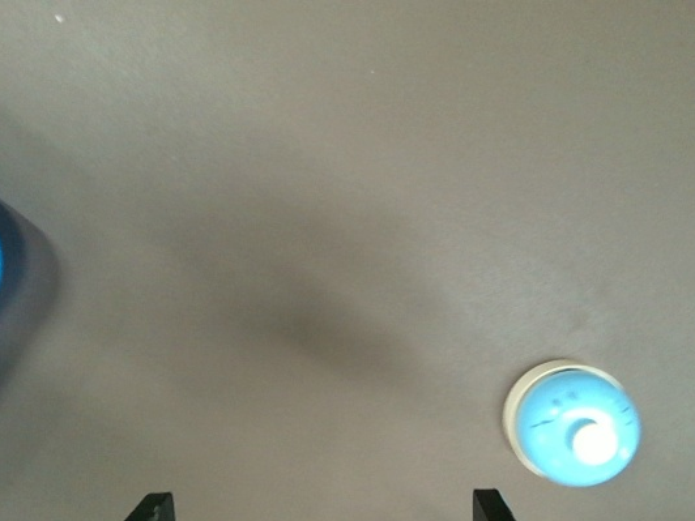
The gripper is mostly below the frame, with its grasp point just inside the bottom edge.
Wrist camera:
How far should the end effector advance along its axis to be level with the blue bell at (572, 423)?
7.6 cm.

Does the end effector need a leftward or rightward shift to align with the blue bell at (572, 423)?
Right.

